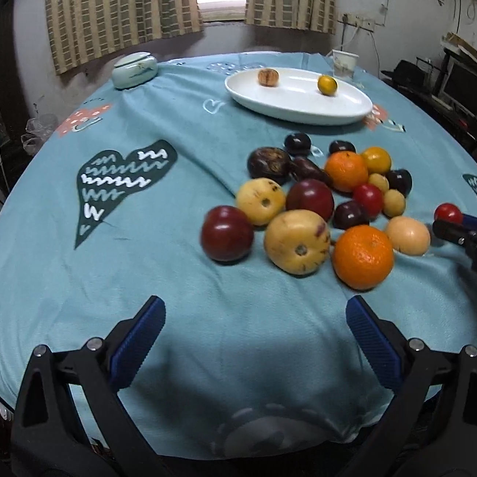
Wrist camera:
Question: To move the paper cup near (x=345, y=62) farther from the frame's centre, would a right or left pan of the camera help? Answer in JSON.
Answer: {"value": "left"}

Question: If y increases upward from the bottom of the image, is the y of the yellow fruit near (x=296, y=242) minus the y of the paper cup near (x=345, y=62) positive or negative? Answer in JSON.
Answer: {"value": "negative"}

